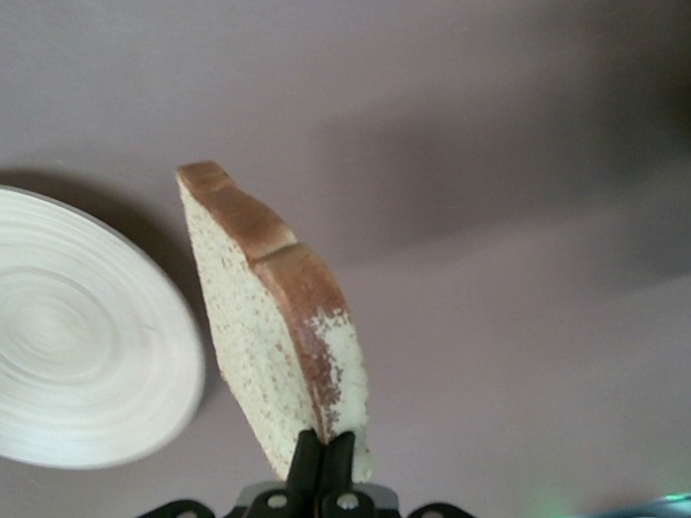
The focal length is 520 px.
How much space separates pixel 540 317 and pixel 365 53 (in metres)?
0.279

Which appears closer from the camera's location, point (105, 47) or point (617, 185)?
point (105, 47)

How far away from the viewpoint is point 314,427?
14.9cm

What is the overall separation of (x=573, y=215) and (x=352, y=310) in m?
0.208

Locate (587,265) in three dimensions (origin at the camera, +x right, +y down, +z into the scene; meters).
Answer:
(0.212, 0.005, 0.447)

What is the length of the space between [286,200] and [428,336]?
184 mm

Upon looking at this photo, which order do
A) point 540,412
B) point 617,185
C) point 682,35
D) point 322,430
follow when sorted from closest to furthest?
point 322,430
point 682,35
point 617,185
point 540,412

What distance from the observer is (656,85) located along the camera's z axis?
377 mm

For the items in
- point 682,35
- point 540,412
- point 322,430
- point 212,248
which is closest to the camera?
point 322,430

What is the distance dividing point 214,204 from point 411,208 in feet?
0.901

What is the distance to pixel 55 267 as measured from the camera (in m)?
0.449

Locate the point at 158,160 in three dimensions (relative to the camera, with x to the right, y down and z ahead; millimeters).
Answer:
(-149, -79, 421)

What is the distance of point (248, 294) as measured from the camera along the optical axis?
0.159 m

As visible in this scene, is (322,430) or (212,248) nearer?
(322,430)

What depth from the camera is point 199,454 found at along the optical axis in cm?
56.8

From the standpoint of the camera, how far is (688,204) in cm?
41.8

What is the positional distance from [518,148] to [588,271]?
13.4cm

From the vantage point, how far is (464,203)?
42.6cm

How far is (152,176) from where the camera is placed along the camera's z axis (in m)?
0.427

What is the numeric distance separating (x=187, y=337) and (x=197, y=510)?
1.173 feet

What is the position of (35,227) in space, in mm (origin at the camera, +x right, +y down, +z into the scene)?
(-248, -25, 421)

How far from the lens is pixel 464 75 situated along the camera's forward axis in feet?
1.251

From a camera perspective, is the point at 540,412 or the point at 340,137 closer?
the point at 340,137
